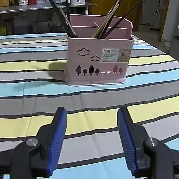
From the lens, the pink basket seen at <99, 57> is about 12.9 inches away.
The depth at the point at <88, 163> is 8.3 inches.
Between the point at <20, 26> and the point at <128, 146>, the greater distance from the camera belongs to the point at <20, 26>.
Along the camera's viewing axis, the point at <9, 22> is 53.2 inches out.
The z-distance from the camera to the point at <169, 117> is 11.4 inches.
Going straight from the pink basket seen at <99, 57> to the point at <88, 163> covers 8.2 inches.
distance from the point at <162, 45> to the point at <9, 22> is roughly 105.5 inches
